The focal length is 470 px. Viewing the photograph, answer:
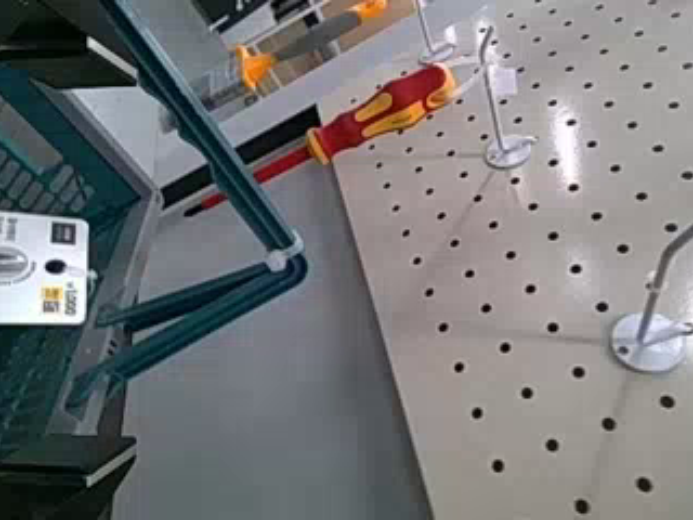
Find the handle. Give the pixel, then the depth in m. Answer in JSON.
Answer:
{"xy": [211, 163], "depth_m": 0.173}

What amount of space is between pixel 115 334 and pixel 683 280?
0.30 meters

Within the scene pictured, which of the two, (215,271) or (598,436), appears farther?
(215,271)

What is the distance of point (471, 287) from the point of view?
0.975ft

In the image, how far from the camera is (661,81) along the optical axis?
32.3 cm

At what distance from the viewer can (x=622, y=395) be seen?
0.23 metres

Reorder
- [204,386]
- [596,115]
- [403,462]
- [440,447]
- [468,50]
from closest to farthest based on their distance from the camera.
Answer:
[440,447] → [403,462] → [596,115] → [204,386] → [468,50]

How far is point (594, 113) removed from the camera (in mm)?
333

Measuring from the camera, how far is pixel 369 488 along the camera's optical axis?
288 millimetres

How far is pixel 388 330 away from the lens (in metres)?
0.31

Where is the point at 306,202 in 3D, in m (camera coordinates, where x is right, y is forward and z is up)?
(-0.039, 0.472, 0.057)

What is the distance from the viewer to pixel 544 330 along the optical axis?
10.25 inches

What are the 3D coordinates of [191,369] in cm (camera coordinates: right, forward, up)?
(-13.5, 41.6, -9.6)

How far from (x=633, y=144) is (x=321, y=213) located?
26.5 centimetres

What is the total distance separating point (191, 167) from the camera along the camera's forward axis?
56.0cm

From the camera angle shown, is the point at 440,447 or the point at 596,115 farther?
the point at 596,115

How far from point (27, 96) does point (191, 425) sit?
25.9 centimetres

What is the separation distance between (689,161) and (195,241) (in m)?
0.45
